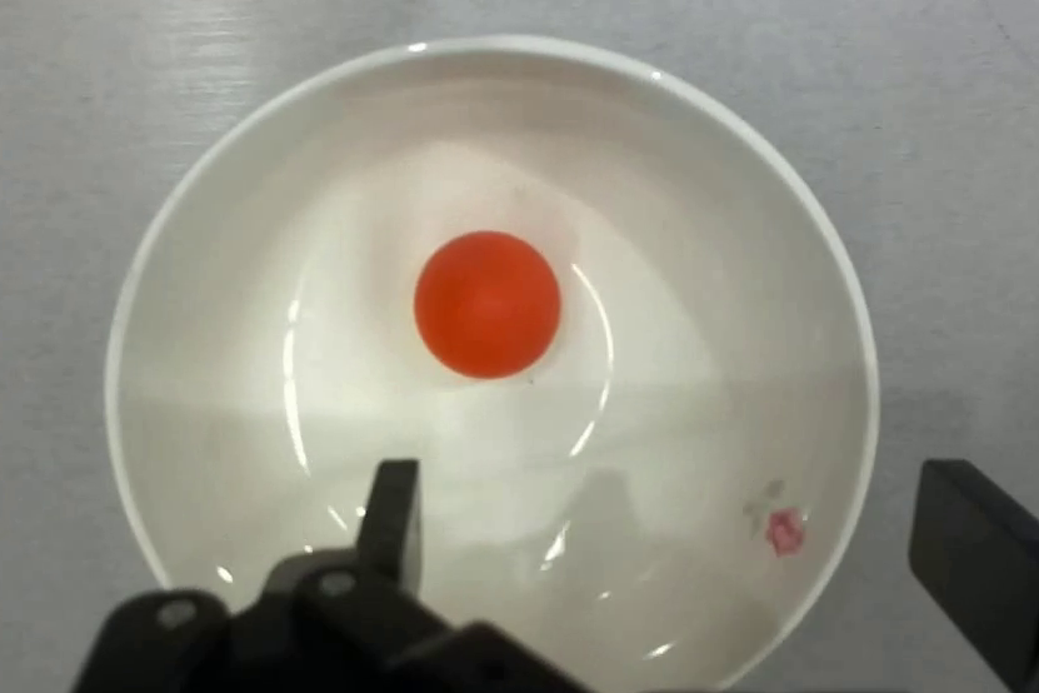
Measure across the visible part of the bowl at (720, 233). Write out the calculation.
Actual span ≈ 17.0 cm
Edges: (134, 260), (875, 437)
Span in pixels = √((875 - 134)² + (437 - 260)²) = 762 px
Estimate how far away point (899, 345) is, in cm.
28.5
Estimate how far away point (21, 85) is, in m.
0.265
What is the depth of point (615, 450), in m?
0.280
